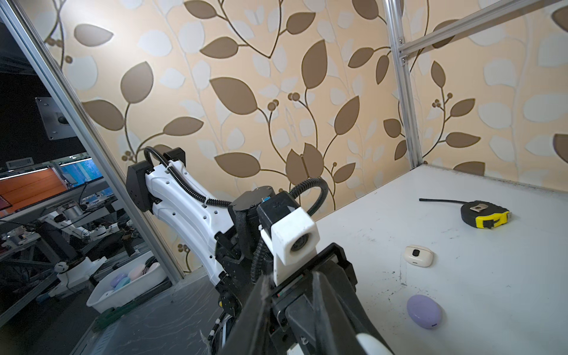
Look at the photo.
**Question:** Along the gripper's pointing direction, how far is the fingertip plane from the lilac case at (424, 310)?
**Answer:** Around 0.146 m to go.

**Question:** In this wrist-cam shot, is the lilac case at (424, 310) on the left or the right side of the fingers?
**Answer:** Hmm, right.

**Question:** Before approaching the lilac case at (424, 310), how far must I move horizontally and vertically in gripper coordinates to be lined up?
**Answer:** You'd move 0.231 m to the right and 0.259 m down.

